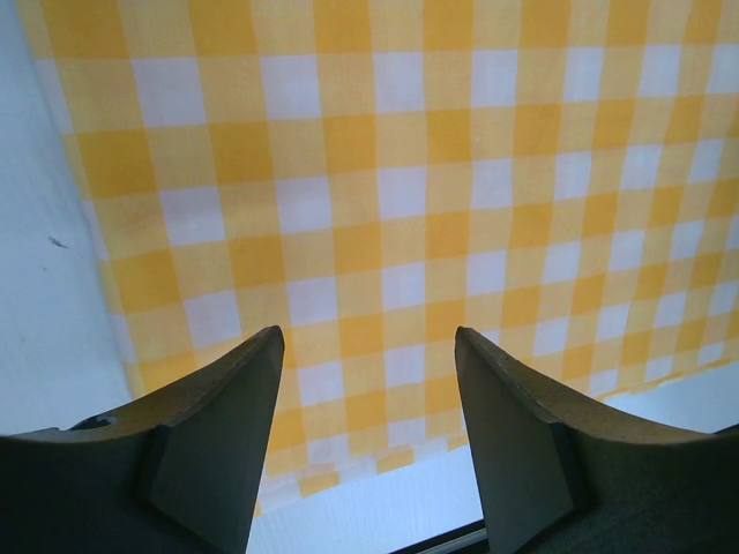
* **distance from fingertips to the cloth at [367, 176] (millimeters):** 99
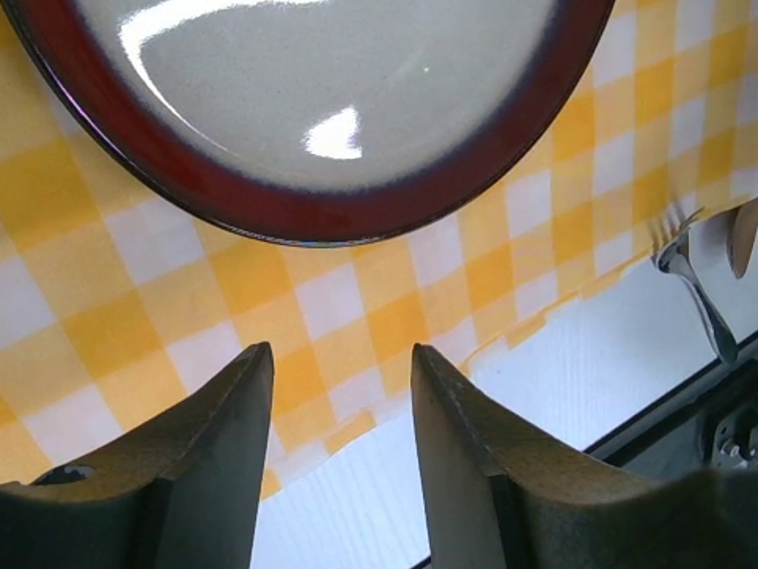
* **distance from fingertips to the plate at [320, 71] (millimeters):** 94
